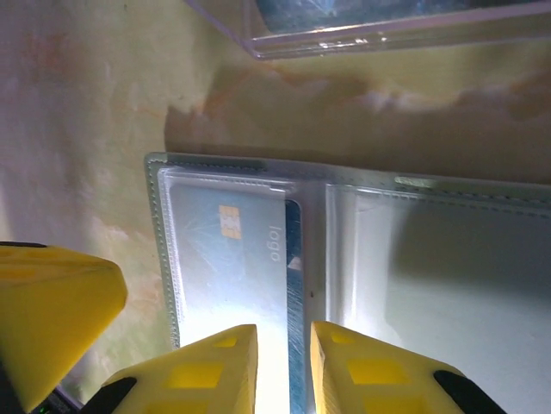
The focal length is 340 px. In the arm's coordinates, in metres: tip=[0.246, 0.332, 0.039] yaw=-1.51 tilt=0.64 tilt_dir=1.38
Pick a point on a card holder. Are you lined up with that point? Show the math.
Card holder: at (429, 265)
Spot straight below the gripper: (309, 315)
Gap right in the picture ~ 0.031 m
Gap up in the picture ~ 0.023 m
Picture right, in the arm's axes = (cos(yaw), sin(yaw)) = (cos(-1.51), sin(-1.51)) = (0.061, -0.998)
Picture up, in the arm's axes = (-sin(yaw), cos(yaw)) = (0.998, 0.061)
Move = gap right * picture right + gap up * picture up = 0.031 * (0.061, -0.998) + 0.023 * (0.998, 0.061) = (0.025, -0.030) m
Goal = tip + move = (0.246, 0.332) + (0.025, -0.030) = (0.271, 0.302) m
Length of the move = sqrt(0.025**2 + (-0.030)**2) = 0.039 m
Lined up (within 0.02 m)? 0.039 >= 0.02, so no
